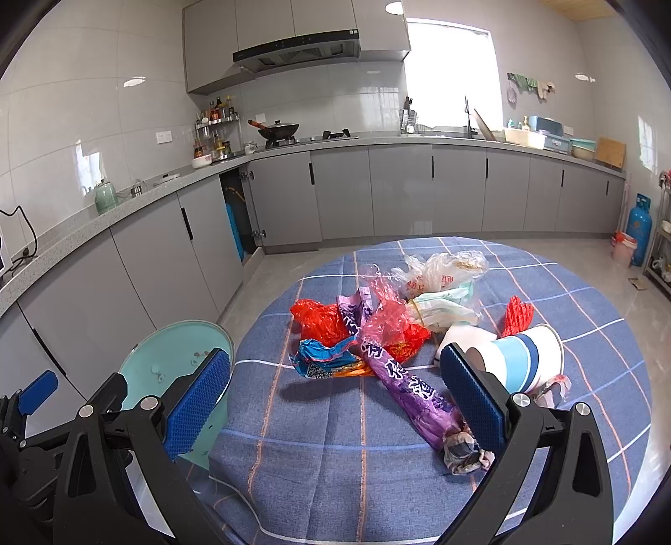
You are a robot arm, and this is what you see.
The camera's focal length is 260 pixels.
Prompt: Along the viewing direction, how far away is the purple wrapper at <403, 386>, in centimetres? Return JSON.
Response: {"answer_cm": 21.2}

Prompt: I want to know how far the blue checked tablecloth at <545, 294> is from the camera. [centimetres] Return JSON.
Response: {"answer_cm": 31.6}

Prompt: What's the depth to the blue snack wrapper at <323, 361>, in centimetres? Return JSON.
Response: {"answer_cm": 21.1}

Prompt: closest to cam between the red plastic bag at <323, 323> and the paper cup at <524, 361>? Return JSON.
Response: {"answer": "paper cup"}

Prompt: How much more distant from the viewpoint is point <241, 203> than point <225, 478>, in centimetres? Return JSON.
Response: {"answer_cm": 165.2}

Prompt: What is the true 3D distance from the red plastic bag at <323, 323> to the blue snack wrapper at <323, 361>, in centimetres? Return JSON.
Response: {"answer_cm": 6.8}

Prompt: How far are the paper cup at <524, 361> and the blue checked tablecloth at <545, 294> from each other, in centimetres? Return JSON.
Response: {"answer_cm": 24.6}

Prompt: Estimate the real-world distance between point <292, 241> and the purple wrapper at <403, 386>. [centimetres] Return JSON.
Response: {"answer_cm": 179.2}

